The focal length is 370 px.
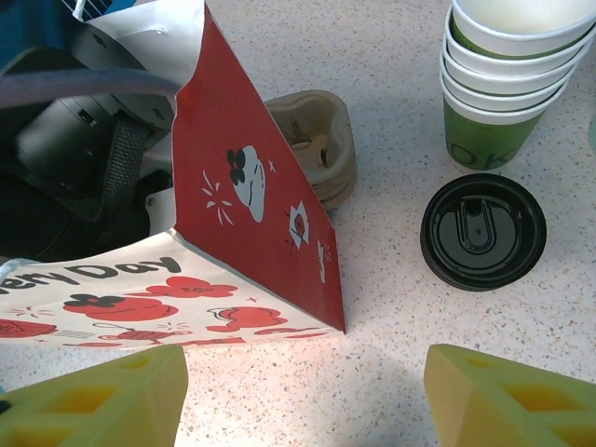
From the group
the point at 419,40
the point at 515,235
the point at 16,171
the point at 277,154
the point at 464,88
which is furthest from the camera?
the point at 419,40

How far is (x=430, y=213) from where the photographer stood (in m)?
0.295

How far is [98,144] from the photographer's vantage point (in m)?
0.156

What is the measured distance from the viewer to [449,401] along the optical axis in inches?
3.10

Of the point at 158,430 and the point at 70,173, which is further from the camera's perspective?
the point at 70,173

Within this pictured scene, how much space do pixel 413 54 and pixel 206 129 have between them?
1.288 ft

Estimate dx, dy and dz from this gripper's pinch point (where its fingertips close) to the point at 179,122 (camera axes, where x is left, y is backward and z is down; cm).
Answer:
(3.9, -2.2, -6.8)

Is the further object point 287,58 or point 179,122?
point 287,58

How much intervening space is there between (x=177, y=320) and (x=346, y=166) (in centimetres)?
18.0

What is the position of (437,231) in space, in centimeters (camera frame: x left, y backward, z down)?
(-11.5, -30.4, 0.3)

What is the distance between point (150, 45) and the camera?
15.8 cm

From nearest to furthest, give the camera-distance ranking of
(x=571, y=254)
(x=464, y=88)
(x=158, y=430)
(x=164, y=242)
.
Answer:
(x=158, y=430), (x=164, y=242), (x=464, y=88), (x=571, y=254)

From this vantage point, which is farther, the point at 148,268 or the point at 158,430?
the point at 148,268

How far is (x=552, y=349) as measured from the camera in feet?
0.950

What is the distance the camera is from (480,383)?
0.068m

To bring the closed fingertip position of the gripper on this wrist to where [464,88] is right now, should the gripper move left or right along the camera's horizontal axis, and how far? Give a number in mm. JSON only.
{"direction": "right", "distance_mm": 116}

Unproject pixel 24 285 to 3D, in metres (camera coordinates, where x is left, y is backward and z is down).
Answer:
(0.098, -0.128, 0.021)

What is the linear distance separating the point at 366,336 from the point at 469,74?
0.229 meters

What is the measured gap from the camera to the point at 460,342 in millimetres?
310

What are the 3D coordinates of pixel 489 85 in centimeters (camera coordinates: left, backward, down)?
(-12.7, -24.1, -9.5)

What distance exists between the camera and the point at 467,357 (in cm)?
8.0

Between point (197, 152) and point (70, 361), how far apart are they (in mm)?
412

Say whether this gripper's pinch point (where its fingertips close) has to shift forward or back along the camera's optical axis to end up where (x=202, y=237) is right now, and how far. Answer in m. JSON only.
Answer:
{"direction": "forward", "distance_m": 0.025}

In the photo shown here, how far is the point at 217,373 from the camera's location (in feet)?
1.182

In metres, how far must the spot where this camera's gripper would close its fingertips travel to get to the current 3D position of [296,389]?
0.266

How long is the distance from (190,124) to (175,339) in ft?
0.707

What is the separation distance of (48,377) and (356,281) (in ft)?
1.208
